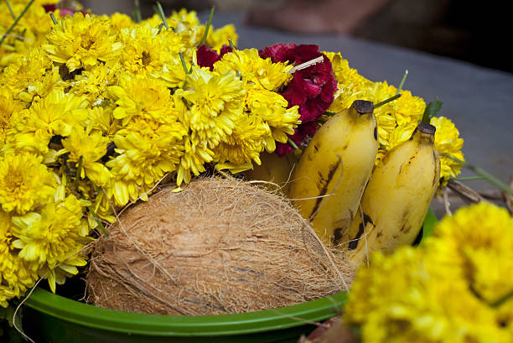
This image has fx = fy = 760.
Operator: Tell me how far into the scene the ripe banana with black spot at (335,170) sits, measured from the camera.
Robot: 17.3 inches
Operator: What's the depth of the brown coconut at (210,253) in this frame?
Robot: 16.0 inches
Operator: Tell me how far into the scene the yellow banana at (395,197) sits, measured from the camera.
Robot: 17.8 inches
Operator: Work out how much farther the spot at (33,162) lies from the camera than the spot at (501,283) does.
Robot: 3.9 inches
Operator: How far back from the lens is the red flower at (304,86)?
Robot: 17.5 inches
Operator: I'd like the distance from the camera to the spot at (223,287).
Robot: 15.8 inches
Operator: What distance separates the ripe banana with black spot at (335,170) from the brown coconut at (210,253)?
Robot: 3.5 inches
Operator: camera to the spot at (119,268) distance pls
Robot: 16.2 inches
